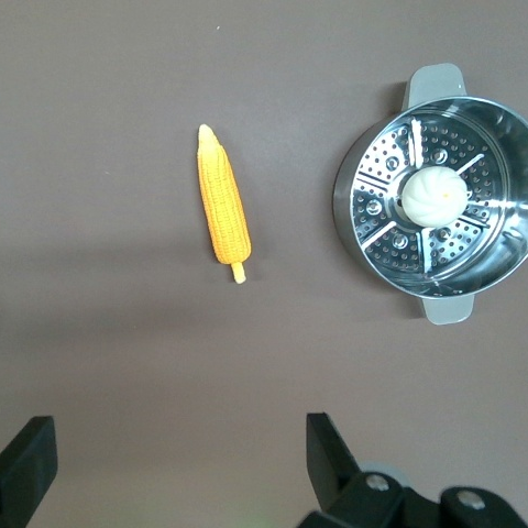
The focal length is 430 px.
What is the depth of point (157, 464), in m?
0.651
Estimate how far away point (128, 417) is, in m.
0.638
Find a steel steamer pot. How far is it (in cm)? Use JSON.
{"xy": [340, 202], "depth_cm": 54.0}
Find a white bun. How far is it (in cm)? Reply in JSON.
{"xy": [433, 197], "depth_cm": 53.3}
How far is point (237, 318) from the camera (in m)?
0.606
